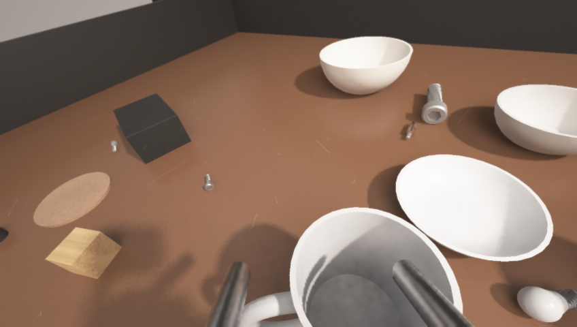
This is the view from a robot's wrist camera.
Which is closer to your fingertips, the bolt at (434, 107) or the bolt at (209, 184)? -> The bolt at (209, 184).
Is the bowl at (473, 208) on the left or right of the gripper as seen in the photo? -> Right.
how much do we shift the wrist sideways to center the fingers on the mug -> 1.7 inches right.
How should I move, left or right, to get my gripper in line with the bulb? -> Right.
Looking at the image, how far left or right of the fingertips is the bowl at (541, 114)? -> 12.6 inches right.
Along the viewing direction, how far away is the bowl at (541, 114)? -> 11.7 inches.
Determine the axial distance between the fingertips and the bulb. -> 1.4 inches.
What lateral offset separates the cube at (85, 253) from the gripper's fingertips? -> 8.2 inches left.
